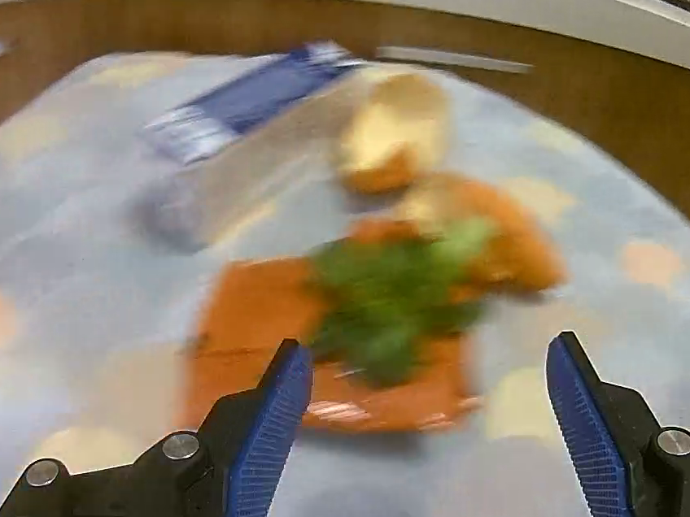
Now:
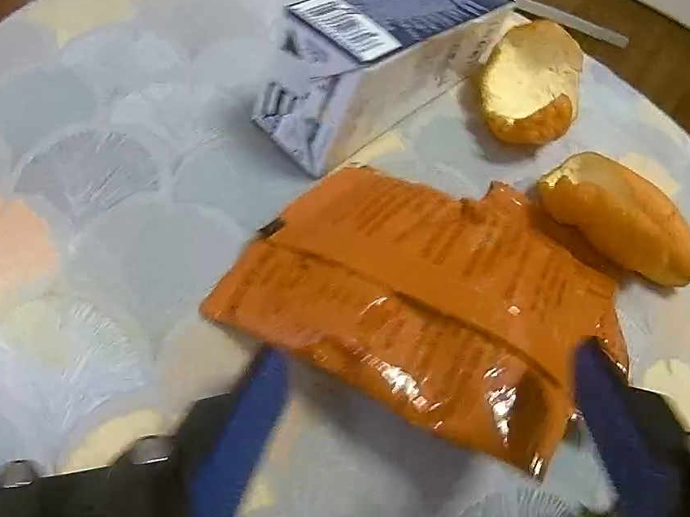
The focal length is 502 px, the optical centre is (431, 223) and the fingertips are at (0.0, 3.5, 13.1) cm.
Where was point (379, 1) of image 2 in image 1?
[232, 98]
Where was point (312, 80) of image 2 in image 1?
[176, 176]
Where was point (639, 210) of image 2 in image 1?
[482, 235]
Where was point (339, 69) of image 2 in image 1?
[188, 167]
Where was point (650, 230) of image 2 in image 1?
[494, 251]
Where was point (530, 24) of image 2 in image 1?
[390, 81]
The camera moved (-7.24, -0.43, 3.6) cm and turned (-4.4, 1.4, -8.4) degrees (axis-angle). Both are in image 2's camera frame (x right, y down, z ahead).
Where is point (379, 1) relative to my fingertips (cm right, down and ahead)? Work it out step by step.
Same point in image 1: (232, 98)
Lens distortion: too large to triangulate
Estimated depth ≈ 17.4 cm
Right of the camera ≈ -2.0 cm
Down from the camera ≈ -8.3 cm
Offset = (right, down, depth) − fingertips = (-2.0, -8.3, 17.4) − (0.0, 3.5, 13.1) = (-2.0, -11.8, 4.3) cm
Would closing now pinch that exact spot? no
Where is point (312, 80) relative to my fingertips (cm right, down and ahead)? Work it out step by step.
Same point in image 1: (176, 176)
Lens distortion: too large to triangulate
Estimated depth ≈ 15.8 cm
Right of the camera ≈ -4.0 cm
Down from the camera ≈ -4.7 cm
Offset = (right, down, depth) − fingertips = (-4.0, -4.7, 15.8) − (0.0, 3.5, 13.1) = (-4.0, -8.2, 2.7) cm
Would closing now pinch that exact spot? no
